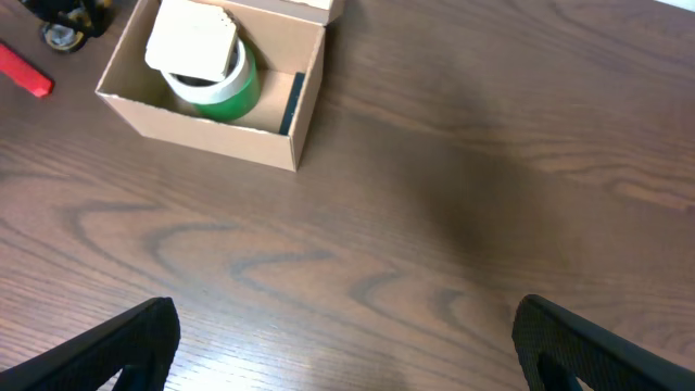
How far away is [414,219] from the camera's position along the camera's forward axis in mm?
421

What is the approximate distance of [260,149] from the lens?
0.37 metres

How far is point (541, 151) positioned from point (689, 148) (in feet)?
0.72

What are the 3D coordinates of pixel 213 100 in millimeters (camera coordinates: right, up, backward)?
(-140, 100, -375)

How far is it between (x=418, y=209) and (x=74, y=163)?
1.333 ft

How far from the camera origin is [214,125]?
335mm

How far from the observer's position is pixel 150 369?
0.276 feet

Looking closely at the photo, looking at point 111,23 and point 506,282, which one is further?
point 111,23

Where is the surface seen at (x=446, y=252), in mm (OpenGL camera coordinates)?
(121, -69, -414)

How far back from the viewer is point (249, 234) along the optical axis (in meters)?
0.40

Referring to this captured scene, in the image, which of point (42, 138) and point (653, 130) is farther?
point (653, 130)

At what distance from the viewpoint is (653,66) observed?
0.52 metres

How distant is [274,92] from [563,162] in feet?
1.27

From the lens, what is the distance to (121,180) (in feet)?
1.32

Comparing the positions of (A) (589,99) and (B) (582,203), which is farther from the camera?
(A) (589,99)

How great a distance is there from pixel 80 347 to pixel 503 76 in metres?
0.54

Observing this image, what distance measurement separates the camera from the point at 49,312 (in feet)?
1.18

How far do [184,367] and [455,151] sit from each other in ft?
1.30

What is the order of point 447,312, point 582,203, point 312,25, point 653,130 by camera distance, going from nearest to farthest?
point 312,25, point 447,312, point 582,203, point 653,130

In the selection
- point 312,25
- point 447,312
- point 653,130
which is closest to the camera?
point 312,25

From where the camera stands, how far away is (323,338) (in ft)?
1.24

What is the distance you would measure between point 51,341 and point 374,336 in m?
0.33

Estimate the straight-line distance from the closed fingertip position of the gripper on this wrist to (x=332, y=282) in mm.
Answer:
306

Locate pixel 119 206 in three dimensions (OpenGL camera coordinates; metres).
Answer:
(-0.253, -0.015, -0.395)

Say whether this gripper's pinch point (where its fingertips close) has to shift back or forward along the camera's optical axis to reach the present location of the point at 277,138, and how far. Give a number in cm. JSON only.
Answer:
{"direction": "forward", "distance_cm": 24.0}

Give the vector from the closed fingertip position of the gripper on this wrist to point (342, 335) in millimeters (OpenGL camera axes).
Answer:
(-2, -118, -285)

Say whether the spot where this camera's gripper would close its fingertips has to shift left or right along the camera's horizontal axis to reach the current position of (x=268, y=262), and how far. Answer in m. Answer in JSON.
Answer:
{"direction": "left", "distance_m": 0.084}
